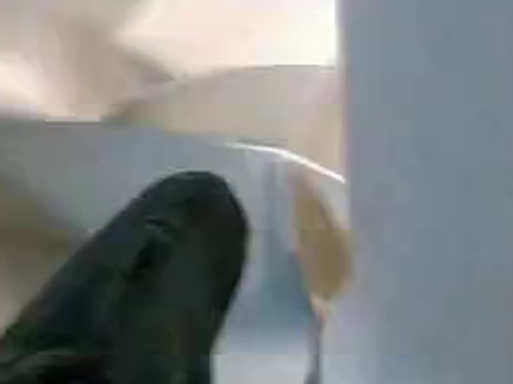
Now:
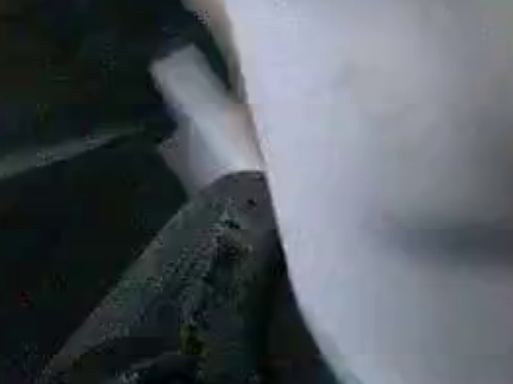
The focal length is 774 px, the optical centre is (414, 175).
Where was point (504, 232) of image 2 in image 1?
moved
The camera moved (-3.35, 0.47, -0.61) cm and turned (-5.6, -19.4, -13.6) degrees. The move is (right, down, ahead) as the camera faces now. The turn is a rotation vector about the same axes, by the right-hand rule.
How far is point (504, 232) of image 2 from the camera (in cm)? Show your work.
Match in image 1: it moved, so can't triangulate
Depth by eye ≈ 6.1 cm
